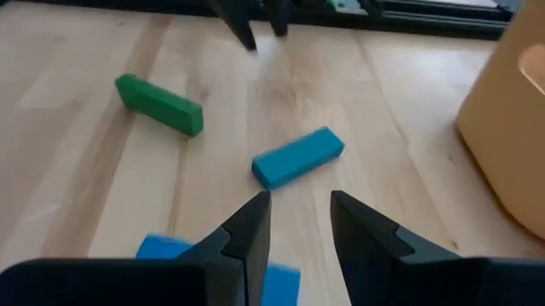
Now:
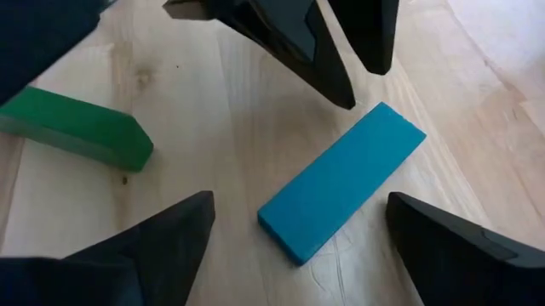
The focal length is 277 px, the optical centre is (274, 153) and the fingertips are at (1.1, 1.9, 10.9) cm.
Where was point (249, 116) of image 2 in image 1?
[257, 121]
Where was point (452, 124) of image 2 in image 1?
[366, 150]
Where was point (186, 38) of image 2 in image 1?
[230, 81]
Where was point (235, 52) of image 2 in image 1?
[255, 92]
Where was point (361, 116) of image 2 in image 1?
[314, 130]
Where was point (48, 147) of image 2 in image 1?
[148, 118]
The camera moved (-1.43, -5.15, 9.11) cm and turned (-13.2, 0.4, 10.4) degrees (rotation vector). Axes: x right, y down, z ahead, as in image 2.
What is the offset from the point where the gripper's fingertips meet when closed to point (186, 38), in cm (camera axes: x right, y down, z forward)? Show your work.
Same point in image 1: (230, 81)
Lens distortion: small, but the shift is too small to rely on once the turn is undone
Depth by eye ≈ 12.6 cm
Right of the camera = (x − centre x) × depth / focal length = (186 − 274) × 12.6 / 277 = -4.0 cm
Down from the camera = (y − centre y) × depth / focal length = (38 − 153) × 12.6 / 277 = -5.2 cm
Offset = (right, down, depth) − fingertips = (-4.0, -5.2, 12.6) − (1.1, 1.9, 10.9) = (-5.1, -7.1, 1.7) cm
Would the fingertips close on that exact spot? no
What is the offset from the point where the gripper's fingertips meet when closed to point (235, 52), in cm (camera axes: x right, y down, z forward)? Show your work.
Same point in image 1: (255, 92)
Lens distortion: small, but the shift is too small to rely on once the turn is undone
Depth by eye ≈ 12.2 cm
Right of the camera = (x − centre x) × depth / focal length = (235 − 274) × 12.2 / 277 = -1.7 cm
Down from the camera = (y − centre y) × depth / focal length = (52 − 153) × 12.2 / 277 = -4.4 cm
Offset = (right, down, depth) − fingertips = (-1.7, -4.4, 12.2) − (1.1, 1.9, 10.9) = (-2.8, -6.3, 1.3) cm
Would the fingertips close on that exact spot? no
